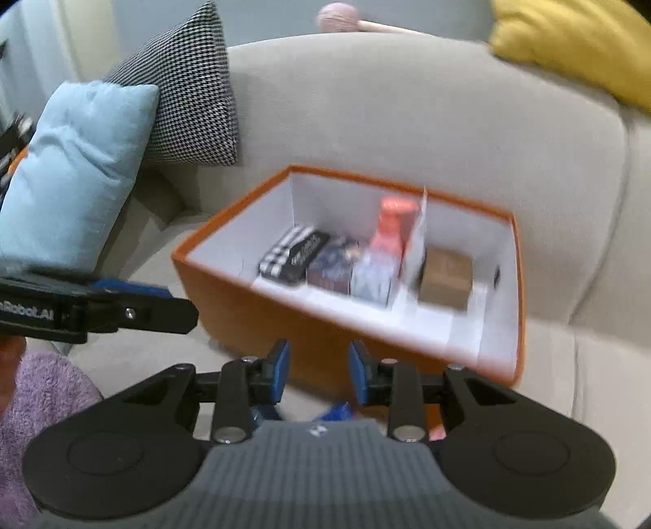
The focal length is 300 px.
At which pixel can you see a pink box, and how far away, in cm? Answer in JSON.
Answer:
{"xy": [391, 228], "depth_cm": 35.3}

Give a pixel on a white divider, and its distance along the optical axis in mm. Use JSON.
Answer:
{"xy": [415, 240], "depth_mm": 347}

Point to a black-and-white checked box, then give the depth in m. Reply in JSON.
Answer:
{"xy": [293, 254], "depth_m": 0.410}

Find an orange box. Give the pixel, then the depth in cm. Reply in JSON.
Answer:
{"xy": [326, 330], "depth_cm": 21.7}

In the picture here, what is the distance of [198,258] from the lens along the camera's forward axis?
0.293 meters

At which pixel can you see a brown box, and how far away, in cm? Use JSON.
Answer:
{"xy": [446, 279], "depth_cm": 33.6}

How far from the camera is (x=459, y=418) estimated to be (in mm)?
64

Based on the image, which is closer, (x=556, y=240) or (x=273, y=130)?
(x=556, y=240)

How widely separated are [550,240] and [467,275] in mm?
118

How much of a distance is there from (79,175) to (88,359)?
28.6 centimetres

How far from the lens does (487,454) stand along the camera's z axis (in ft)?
0.148

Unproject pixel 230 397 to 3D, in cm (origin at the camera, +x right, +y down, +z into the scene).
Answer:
(-2.5, 3.1, 7.1)

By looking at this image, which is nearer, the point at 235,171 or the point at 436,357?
the point at 436,357

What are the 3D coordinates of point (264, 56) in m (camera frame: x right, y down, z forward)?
(-0.085, -0.300, 0.329)

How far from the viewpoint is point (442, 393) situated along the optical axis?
0.083 meters

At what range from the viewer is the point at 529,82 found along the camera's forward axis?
8.55 inches

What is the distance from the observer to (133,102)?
33.8 cm

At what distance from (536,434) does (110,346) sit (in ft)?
1.638

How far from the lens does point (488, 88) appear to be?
242 millimetres

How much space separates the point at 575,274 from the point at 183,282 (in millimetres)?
460

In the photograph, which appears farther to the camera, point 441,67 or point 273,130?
point 273,130

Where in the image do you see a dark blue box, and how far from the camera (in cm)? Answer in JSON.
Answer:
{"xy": [332, 265], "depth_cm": 39.3}

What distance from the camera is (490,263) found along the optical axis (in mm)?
335
